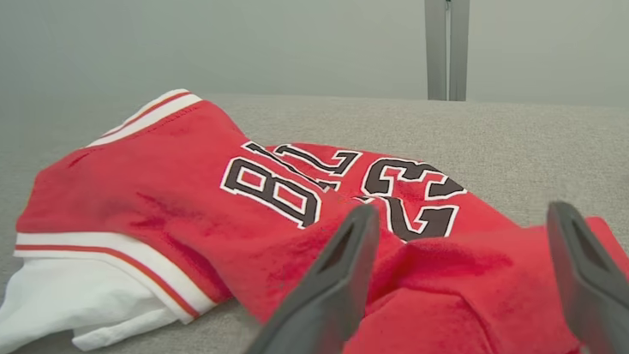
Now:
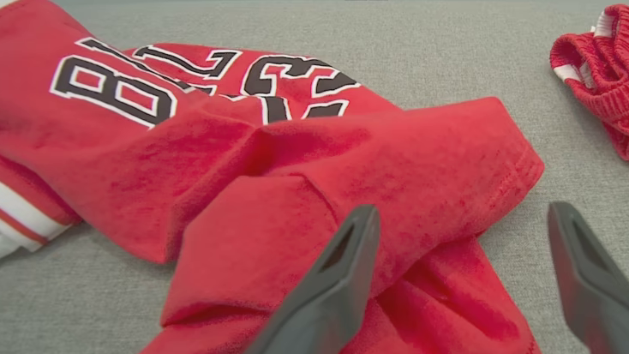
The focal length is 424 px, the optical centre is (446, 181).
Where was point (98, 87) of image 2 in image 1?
[259, 187]
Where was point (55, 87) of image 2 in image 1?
[224, 184]
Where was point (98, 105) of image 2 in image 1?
[258, 201]
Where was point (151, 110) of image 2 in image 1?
[301, 209]
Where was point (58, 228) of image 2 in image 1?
[210, 305]
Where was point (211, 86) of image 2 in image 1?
[335, 182]
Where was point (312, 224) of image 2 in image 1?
[467, 339]
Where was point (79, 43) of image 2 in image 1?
[243, 146]
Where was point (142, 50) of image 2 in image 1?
[281, 147]
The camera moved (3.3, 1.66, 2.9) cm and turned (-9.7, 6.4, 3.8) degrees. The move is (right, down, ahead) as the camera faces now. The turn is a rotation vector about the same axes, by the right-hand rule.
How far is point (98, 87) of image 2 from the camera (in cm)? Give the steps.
In image 1: (259, 187)
Lens distortion: too large to triangulate
Estimated depth ≈ 20.2 cm
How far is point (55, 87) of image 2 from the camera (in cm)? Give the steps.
In image 1: (224, 184)
Lens distortion: too large to triangulate
Estimated depth ≈ 19.9 cm
